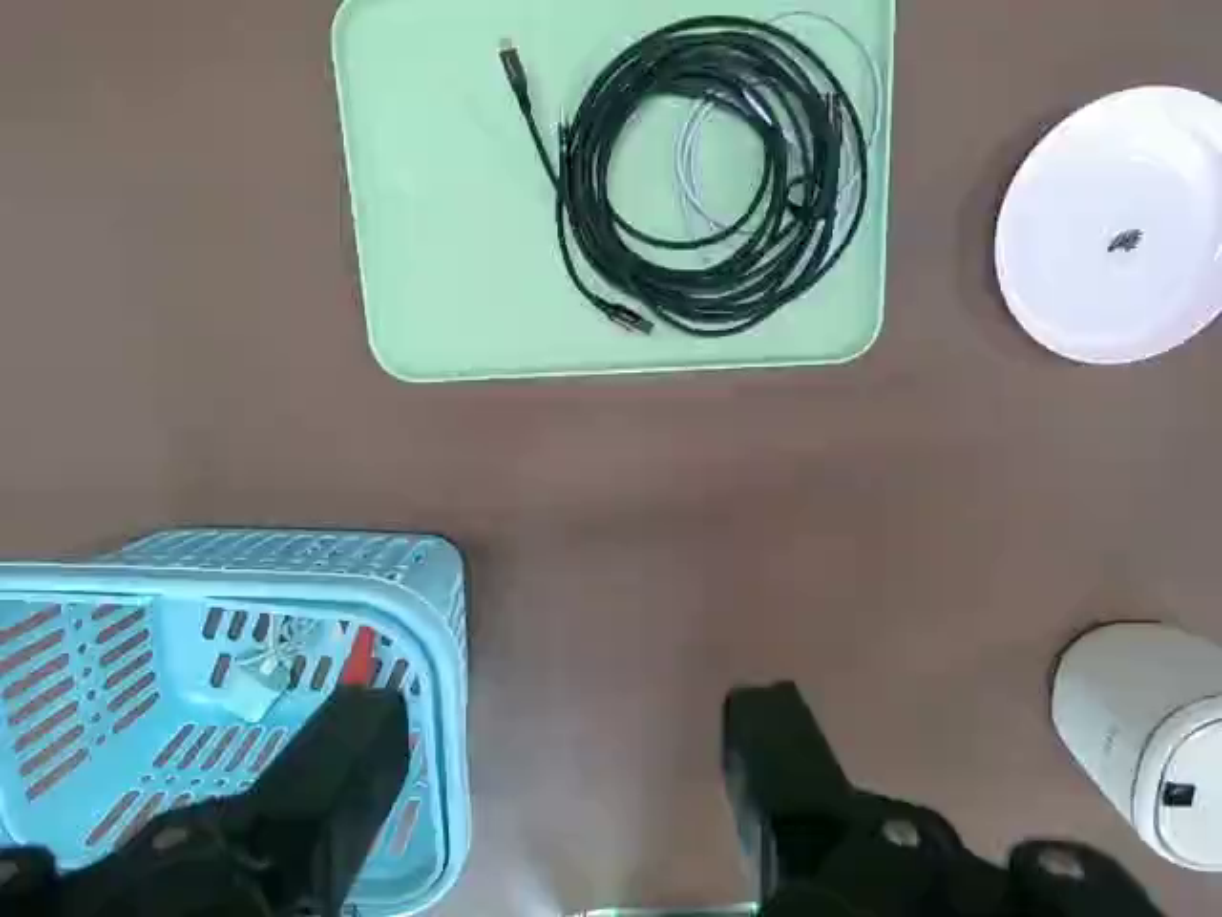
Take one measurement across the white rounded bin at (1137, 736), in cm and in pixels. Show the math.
True size ~ 16.2 cm
Edge pixels: (1136, 621), (1136, 830)
Apparent size = 830 - 621 = 209 px
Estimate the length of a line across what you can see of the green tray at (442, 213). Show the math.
True size ~ 38.3 cm
Edge pixels: (350, 191), (888, 191)
Apparent size = 888 - 350 = 538 px
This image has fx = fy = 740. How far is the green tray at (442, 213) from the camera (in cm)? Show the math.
Distance = focal length * true size / apparent size = 740 * 38.3 / 538 = 52.7 cm
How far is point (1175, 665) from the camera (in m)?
0.538
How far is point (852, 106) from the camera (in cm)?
50.0
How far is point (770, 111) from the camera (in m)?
0.495
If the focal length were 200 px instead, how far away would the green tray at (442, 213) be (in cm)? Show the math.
Distance = focal length * true size / apparent size = 200 * 38.3 / 538 = 14.2 cm
